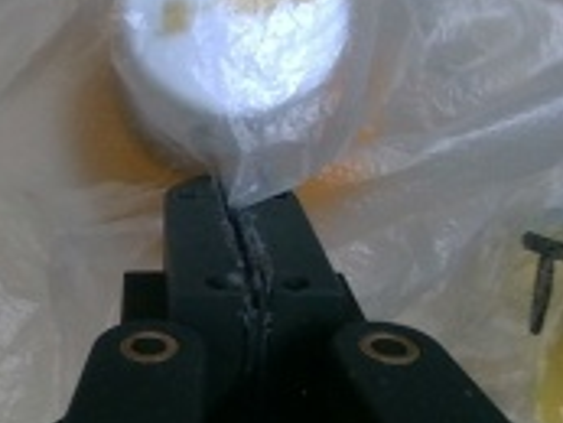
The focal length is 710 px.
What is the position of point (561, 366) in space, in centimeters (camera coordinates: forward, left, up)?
(21.2, -7.6, -4.3)

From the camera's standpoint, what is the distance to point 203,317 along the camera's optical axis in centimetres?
8.3

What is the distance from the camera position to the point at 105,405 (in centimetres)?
6.3

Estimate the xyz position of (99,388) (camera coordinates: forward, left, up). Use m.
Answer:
(0.065, 0.017, -0.017)

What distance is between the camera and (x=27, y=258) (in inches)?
9.13

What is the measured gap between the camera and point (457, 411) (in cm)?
6.7

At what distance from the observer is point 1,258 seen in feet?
0.76

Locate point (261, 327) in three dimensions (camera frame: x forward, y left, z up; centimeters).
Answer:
(8.4, 0.3, -1.3)

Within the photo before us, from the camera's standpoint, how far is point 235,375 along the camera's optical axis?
84 mm

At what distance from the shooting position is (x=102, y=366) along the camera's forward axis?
2.70 inches

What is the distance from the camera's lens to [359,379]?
7.1 cm

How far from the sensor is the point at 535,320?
0.21m
